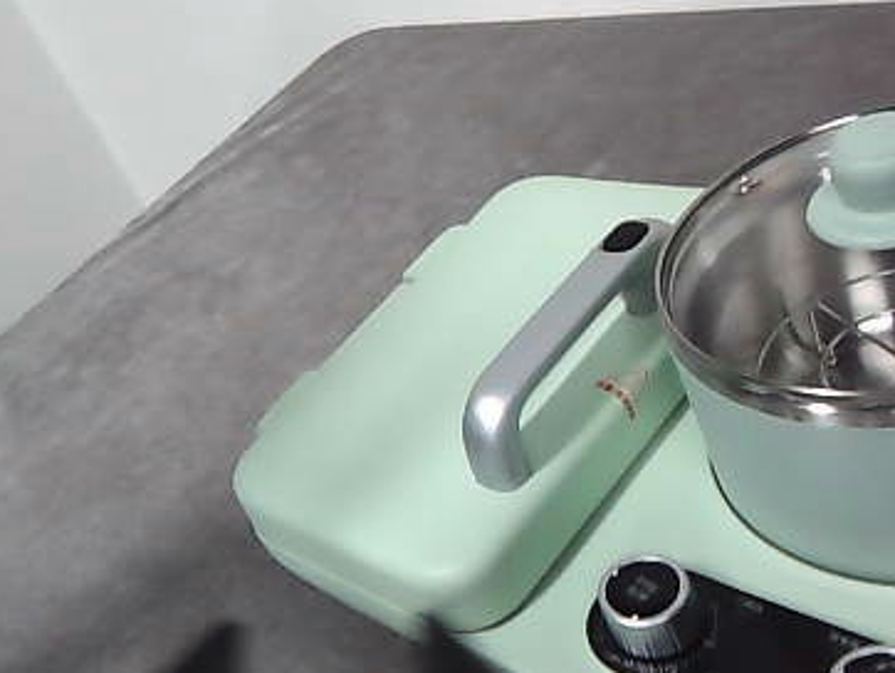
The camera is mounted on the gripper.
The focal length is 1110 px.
Prompt: If you slide a card upward over the picture from the bottom, which of the knob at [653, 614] or the chrome handle disappears later?
Response: The chrome handle.

Prompt: Zoomed in at the bottom of this image and scrolling up, which of the knob or the chrome handle comes into view first?
Response: The knob.

Prompt: If you guide a person sharing the camera's view toward the knob by clock directions, with 12 straight ahead, is it closer to 9 o'clock or 3 o'clock?
Response: 3 o'clock.

Prompt: Suppose the planner mirrors the frame horizontally. Which side, right or left, holds the knob?
Response: Left.

